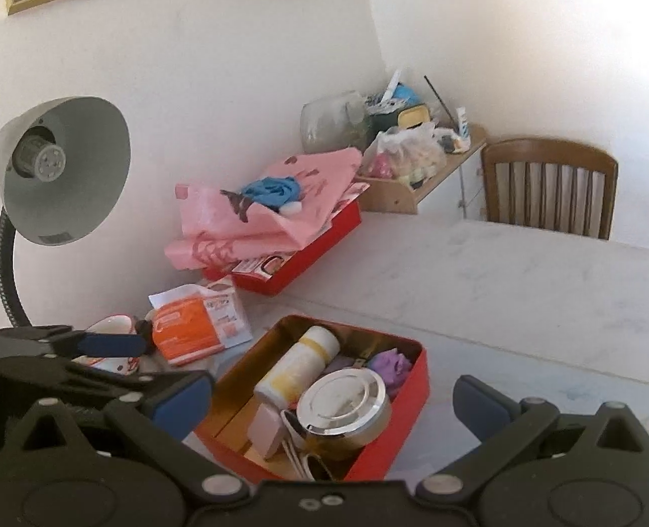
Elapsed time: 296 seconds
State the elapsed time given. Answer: 296 seconds
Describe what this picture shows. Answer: A robot gripper faces a pale marbled table holding red boxes of assorted items, with a grey lamp on the left and a wooden chair and cluttered cabinet in the background.
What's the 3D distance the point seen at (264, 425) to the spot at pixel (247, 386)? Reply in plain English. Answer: Estimated: 2.7 in.
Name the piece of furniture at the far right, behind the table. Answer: a wooden chair
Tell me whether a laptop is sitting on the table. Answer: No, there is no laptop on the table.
